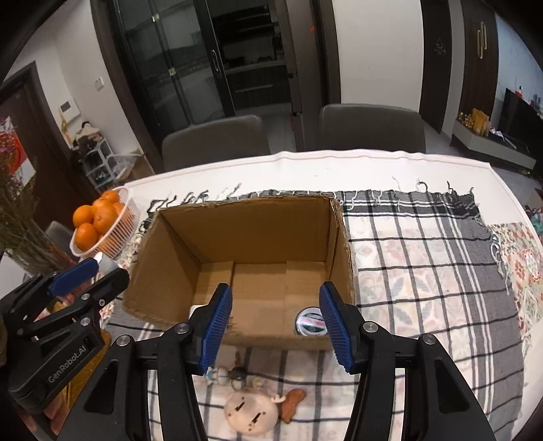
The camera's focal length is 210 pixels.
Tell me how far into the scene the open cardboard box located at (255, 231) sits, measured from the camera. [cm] 27.5cm or so.
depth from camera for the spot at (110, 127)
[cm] About 116.1cm.
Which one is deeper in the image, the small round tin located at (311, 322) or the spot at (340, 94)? The spot at (340, 94), it's more distant.
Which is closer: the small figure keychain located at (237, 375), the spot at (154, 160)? The small figure keychain located at (237, 375) is nearer.
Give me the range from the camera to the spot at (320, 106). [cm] It's 131.5cm away.
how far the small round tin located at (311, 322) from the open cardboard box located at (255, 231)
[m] 0.140m or so.
